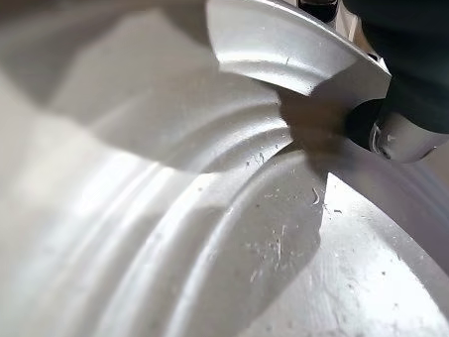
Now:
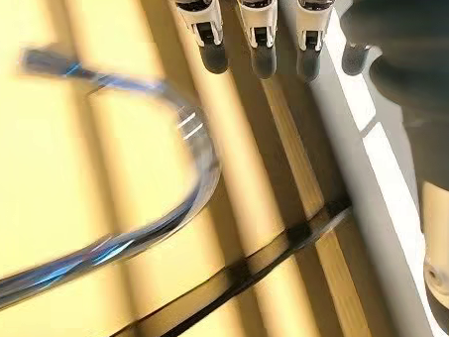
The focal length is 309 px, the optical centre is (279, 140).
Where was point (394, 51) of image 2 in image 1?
on the gripper
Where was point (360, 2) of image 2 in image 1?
on the gripper
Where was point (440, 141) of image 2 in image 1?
on the gripper
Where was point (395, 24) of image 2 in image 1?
on the gripper
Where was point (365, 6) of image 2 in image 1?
on the gripper
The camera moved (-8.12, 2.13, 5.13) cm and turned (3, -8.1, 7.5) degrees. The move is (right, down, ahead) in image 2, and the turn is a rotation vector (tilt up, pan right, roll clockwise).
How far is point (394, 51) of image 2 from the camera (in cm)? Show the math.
In image 1: it moves with the camera, so can't triangulate
Depth: about 6.4 cm
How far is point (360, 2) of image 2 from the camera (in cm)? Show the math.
In image 1: it moves with the camera, so can't triangulate
Depth: about 6.4 cm
